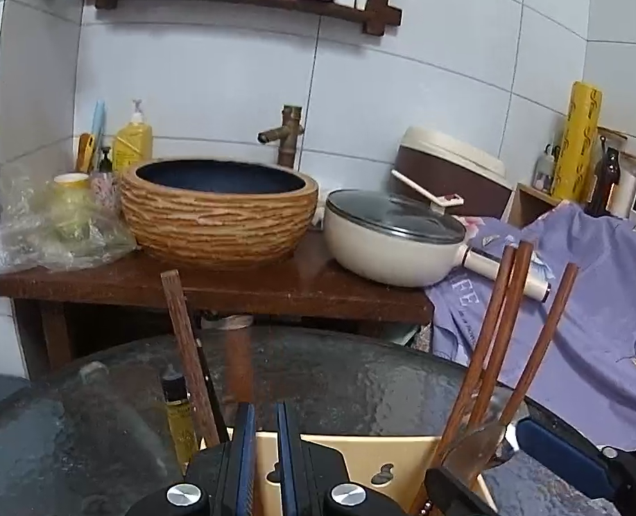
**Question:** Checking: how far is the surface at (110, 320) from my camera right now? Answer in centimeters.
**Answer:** roughly 79.5 cm

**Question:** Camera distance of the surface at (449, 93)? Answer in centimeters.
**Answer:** roughly 110.1 cm

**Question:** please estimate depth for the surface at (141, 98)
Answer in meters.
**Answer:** roughly 0.946 m

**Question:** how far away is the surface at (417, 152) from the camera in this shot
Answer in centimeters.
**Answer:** roughly 96.1 cm

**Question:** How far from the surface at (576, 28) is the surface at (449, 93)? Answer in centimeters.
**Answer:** roughly 59.5 cm

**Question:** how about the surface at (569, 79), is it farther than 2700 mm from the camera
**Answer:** no

